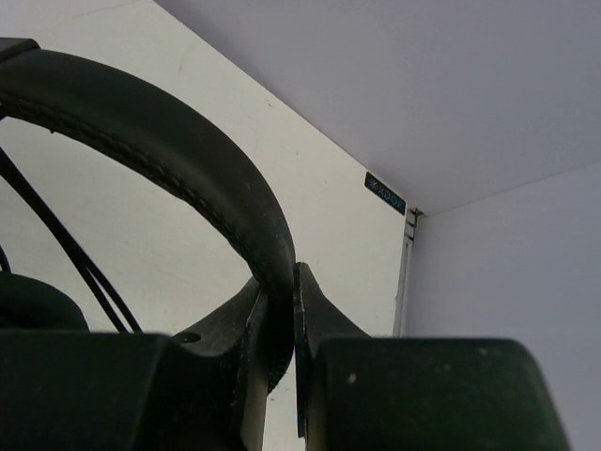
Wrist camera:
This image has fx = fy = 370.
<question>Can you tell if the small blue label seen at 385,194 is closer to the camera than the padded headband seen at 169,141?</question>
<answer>Nope</answer>
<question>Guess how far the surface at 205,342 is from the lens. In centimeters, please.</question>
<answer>~7.4 cm</answer>
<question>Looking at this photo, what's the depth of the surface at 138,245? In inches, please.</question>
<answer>~14.8 in</answer>
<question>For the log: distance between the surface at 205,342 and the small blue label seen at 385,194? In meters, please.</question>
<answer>~0.618 m</answer>
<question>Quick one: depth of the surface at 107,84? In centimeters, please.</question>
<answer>~8.4 cm</answer>
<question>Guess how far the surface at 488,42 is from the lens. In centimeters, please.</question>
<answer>~41.8 cm</answer>
